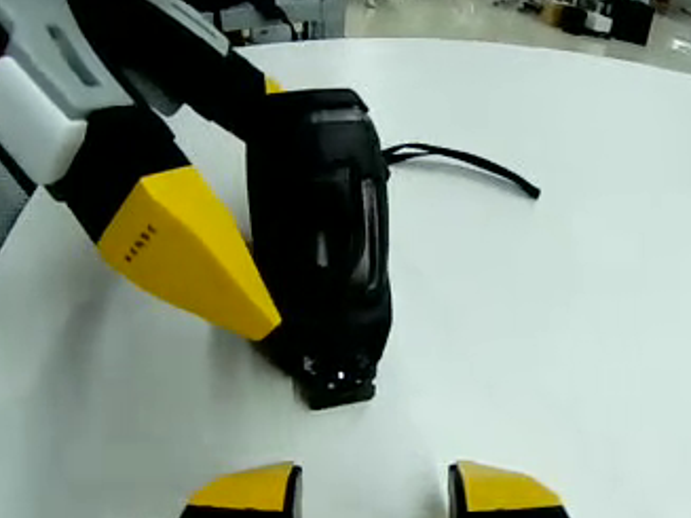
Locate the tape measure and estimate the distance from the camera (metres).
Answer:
(330, 242), 0.137 metres

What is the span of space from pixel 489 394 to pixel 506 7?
196.89 inches

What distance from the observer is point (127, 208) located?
91mm

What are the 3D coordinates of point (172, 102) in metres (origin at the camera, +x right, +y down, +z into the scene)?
(-0.075, -0.066, 0.172)

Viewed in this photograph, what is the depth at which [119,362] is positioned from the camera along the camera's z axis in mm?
166

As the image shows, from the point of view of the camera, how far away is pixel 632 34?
3.491 meters

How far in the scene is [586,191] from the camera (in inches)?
10.11

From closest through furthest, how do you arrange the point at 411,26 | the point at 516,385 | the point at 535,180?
the point at 516,385 < the point at 535,180 < the point at 411,26

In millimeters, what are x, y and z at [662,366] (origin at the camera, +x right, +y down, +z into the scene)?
(140, 49, 158)

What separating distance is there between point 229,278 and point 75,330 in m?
0.126

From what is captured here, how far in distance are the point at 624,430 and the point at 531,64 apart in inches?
17.13

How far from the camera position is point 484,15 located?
3.666 meters

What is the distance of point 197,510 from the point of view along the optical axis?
8.0 centimetres

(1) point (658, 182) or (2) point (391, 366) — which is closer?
(2) point (391, 366)

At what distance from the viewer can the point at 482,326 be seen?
0.180 meters

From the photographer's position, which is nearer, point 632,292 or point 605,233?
point 632,292

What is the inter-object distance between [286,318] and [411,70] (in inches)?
13.24

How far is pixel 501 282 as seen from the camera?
0.199 m
